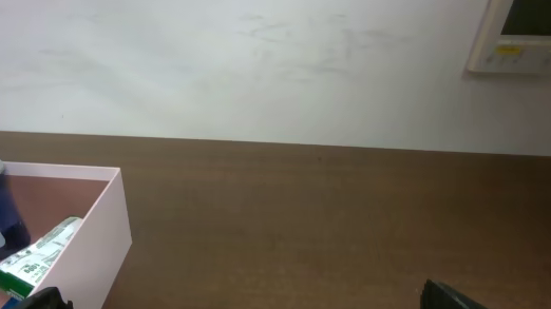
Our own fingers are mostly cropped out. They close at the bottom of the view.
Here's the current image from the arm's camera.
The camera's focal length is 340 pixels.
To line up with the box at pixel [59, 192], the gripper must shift left.
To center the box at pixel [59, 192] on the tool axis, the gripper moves 171 mm to the left and 81 mm down.
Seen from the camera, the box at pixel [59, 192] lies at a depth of 341 mm.
